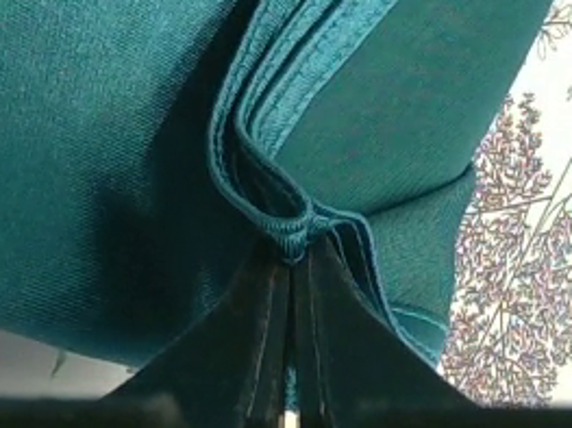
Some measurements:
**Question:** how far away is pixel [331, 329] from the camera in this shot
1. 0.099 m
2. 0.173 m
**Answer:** 1

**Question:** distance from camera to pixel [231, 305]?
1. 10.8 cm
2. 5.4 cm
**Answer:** 1

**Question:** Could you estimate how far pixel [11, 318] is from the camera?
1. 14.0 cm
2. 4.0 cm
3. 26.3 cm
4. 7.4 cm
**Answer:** 1

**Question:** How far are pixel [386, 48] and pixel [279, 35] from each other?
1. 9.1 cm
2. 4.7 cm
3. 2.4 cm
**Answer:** 3

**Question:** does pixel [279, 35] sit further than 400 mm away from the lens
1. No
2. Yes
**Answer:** 1

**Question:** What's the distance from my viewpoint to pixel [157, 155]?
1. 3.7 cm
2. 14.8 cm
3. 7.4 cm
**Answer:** 2

